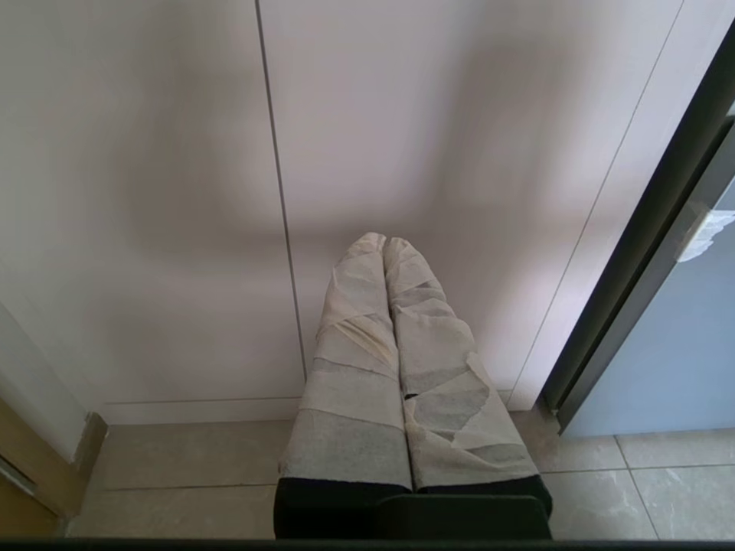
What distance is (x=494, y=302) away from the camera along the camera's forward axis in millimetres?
920

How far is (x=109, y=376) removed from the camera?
3.267 feet

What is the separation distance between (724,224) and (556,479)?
2.198 feet

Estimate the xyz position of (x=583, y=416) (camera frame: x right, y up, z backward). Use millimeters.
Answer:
(462, -303, -1092)

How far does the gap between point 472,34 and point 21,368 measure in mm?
903

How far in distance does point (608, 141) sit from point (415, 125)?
10.46 inches

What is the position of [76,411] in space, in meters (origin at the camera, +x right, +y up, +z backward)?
(-0.638, -0.297, -1.042)

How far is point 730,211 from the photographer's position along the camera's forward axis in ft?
2.224

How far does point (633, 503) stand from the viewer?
3.550 feet

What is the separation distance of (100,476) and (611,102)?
122.5 cm

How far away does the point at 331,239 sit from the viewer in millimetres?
772

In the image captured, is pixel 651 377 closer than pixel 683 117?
No

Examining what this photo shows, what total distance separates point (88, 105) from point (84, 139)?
4.9 centimetres

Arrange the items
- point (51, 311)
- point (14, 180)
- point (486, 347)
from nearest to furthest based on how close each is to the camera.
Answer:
point (14, 180) → point (51, 311) → point (486, 347)

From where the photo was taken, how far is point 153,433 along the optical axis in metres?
1.160

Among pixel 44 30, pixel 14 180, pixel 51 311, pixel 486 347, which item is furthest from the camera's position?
pixel 486 347

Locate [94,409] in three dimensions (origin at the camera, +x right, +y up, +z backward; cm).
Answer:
(-62.3, -30.6, -109.0)

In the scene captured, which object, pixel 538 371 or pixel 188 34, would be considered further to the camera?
pixel 538 371

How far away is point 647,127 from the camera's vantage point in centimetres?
67.6

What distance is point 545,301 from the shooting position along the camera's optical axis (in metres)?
0.927

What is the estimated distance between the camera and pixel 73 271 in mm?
764

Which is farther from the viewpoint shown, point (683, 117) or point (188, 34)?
point (683, 117)

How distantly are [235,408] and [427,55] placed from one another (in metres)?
0.876
